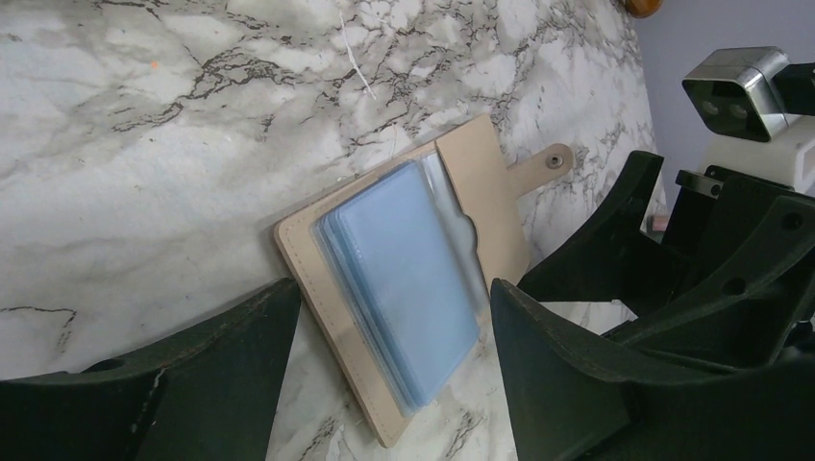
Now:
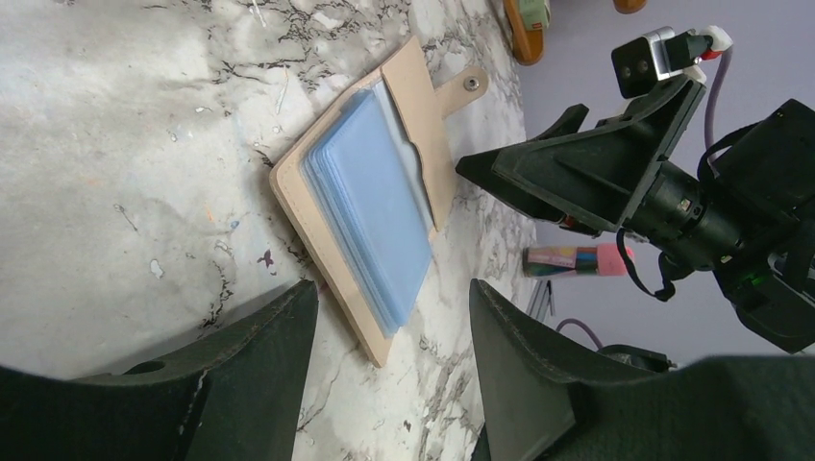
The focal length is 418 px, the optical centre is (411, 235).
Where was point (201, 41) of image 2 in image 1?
[335, 130]
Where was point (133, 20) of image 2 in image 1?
[295, 134]
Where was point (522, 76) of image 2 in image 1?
[639, 29]
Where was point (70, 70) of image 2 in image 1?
[269, 180]
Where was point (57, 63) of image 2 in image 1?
[263, 179]
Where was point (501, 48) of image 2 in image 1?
[609, 10]
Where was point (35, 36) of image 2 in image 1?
[252, 167]
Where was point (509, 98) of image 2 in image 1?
[623, 60]
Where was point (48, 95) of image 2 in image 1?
[261, 199]
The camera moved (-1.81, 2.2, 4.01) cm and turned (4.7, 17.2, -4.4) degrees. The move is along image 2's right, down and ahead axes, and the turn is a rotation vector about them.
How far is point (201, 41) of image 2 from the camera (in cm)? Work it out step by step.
In image 1: (335, 130)
Lens distortion: small
Corrected for the turn = (335, 130) rotated by (-4.7, -17.2, 4.4) degrees = (205, 146)
Parallax in y = 146 - 41 = 105 px
Pixels from centre = 146 - 235 = -89 px
Depth = (focal length × move down - pixels from centre × move ahead) / parallax = (418 × 2.2 - (-89) × 4.01) / 105 = (919.6 - (-356.89)) / 105 = 1276.49 / 105 = 12.2 cm
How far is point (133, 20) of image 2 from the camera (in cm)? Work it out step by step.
In image 1: (295, 134)
Lens distortion: small
Corrected for the turn = (295, 134) rotated by (-4.7, -17.2, 4.4) degrees = (155, 144)
Parallax in y = 144 - 20 = 124 px
Pixels from centre = 144 - 235 = -91 px
Depth = (focal length × move down - pixels from centre × move ahead) / parallax = (418 × 2.2 - (-91) × 4.01) / 124 = (919.6 - (-364.91)) / 124 = 1284.51 / 124 = 10.4 cm
